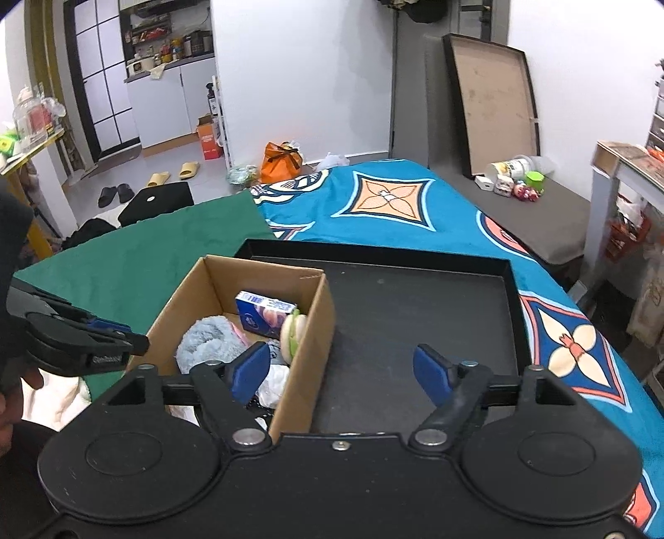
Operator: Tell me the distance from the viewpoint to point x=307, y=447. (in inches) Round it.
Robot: about 2 inches
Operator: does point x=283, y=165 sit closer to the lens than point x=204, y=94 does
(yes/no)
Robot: yes
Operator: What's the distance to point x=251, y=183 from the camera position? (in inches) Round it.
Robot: about 56 inches
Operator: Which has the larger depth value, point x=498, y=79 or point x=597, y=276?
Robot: point x=498, y=79
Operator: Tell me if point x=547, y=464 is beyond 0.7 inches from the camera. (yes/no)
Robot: yes
